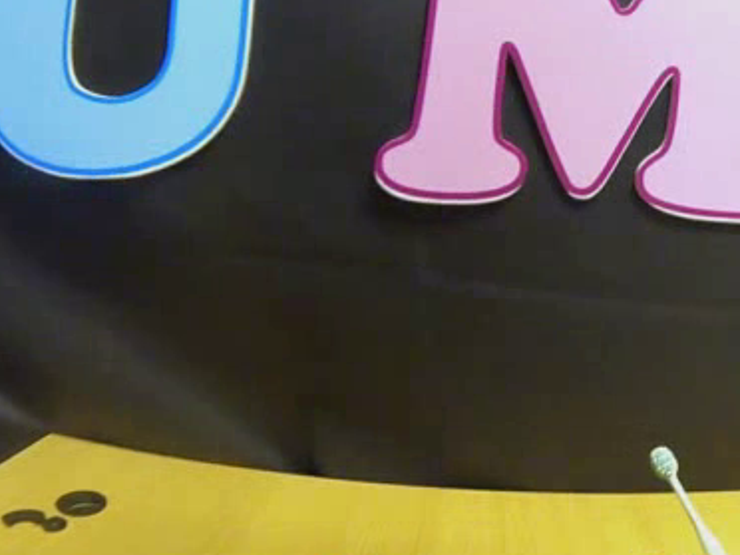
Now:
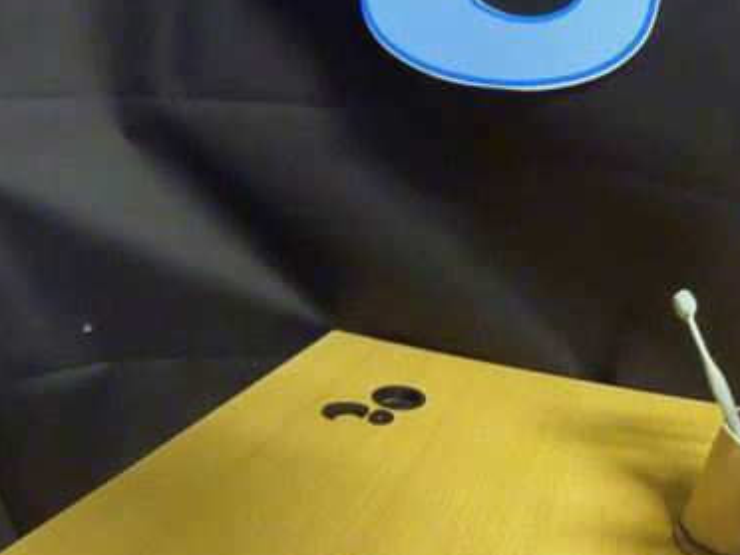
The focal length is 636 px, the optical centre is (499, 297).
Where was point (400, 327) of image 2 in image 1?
[106, 428]
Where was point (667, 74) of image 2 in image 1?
[269, 136]
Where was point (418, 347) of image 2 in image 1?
[125, 447]
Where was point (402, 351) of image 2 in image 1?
[106, 453]
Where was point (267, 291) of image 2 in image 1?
out of view
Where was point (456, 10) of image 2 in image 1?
[59, 99]
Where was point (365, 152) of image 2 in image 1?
[12, 253]
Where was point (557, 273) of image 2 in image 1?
[209, 362]
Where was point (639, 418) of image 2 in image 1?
[316, 512]
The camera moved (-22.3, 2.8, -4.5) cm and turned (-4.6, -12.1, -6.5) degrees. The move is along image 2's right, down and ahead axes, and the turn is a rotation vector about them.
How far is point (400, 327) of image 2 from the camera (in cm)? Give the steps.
In image 1: (106, 428)
Lens distortion: too large to triangulate
Estimated depth ≈ 73.9 cm
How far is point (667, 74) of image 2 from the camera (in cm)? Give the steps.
In image 1: (269, 136)
Lens distortion: too large to triangulate
Estimated depth ≈ 54.0 cm
